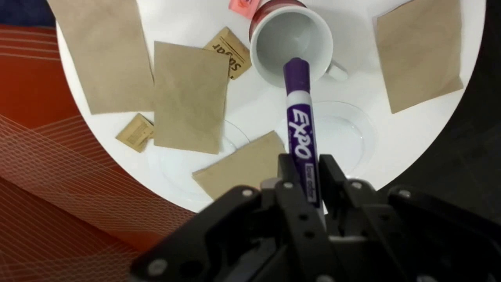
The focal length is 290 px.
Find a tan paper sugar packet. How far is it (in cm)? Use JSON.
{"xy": [234, 55], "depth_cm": 40.4}
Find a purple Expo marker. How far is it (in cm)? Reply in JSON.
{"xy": [299, 117], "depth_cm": 16.9}
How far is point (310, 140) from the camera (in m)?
0.164
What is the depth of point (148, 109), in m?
0.445
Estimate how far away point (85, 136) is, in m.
0.788
